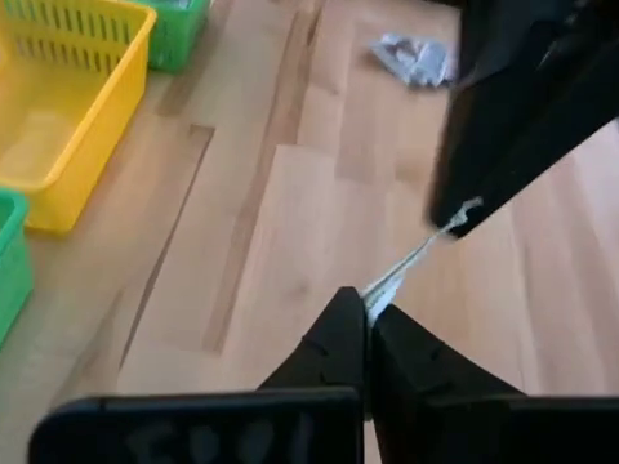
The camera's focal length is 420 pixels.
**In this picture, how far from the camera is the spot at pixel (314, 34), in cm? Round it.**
38 cm

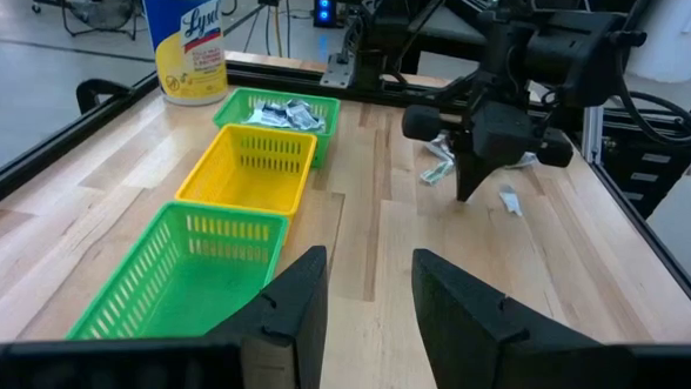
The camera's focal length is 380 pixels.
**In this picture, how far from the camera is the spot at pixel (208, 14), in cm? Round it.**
55 cm

